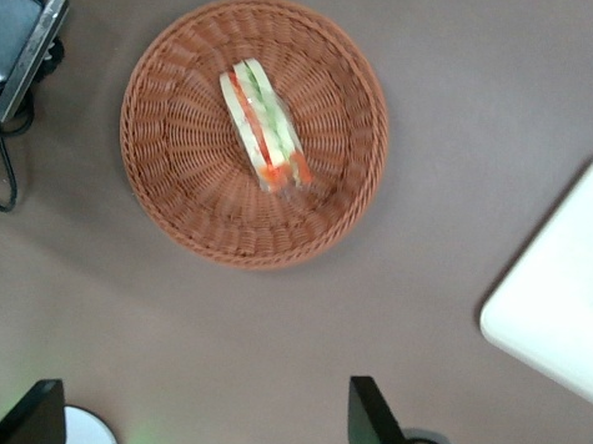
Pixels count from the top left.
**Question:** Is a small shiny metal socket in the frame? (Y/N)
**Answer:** N.

**Question:** Please verify whether the lens is less than 2 m from the spot at x=34, y=299. (Y/N)
**Answer:** Y.

**Question:** distance between the spot at x=151, y=253 and the spot at x=592, y=196 (m)?
**Answer:** 0.543

**Question:** Locate a sandwich and estimate the distance from the camera (m).
**Answer:** x=264, y=141, 0.470 m

**Question:** Say the depth of the round orange-brown basket located at x=194, y=191. Report lengths in m.
**Answer:** 0.588

